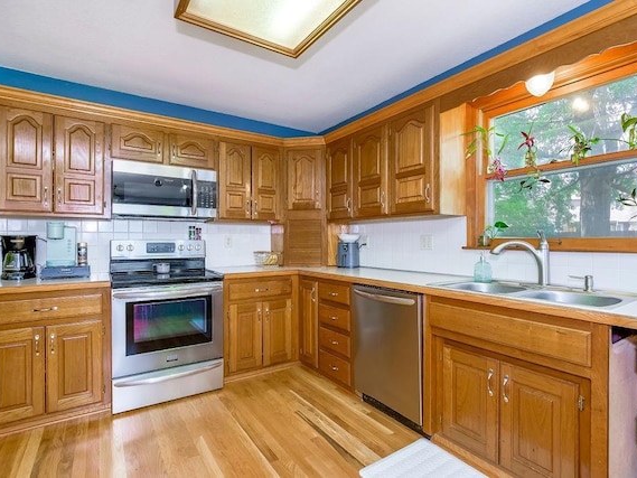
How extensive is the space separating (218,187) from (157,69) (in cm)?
102

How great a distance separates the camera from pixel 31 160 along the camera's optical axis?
2372mm

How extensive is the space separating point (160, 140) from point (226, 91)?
2.26ft

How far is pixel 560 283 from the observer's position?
205cm

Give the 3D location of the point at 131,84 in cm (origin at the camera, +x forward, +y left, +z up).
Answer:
(273, 150, 124)

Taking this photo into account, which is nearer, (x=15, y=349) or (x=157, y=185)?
(x=15, y=349)

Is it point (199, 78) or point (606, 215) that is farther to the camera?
point (199, 78)

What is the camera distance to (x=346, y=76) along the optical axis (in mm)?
2651

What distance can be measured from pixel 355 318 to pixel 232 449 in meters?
1.16

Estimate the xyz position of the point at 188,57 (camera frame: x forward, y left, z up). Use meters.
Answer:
(2.34, 0.89, 1.24)

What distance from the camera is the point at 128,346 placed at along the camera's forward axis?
2.38 meters

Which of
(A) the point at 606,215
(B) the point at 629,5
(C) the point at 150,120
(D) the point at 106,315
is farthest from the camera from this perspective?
(C) the point at 150,120

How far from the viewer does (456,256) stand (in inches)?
104

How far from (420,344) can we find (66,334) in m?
2.25

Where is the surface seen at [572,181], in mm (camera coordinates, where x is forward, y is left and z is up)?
(2083, -1508, 340)

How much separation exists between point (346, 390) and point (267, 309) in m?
0.94

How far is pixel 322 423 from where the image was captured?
222 centimetres

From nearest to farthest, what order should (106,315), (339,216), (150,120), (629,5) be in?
(629,5) < (106,315) < (150,120) < (339,216)

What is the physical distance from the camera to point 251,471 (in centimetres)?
175

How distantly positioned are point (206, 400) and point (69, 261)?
1.46 m

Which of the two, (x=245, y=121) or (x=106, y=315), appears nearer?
(x=106, y=315)

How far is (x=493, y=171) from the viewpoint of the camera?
2.43 meters

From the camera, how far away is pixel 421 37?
2.15 metres
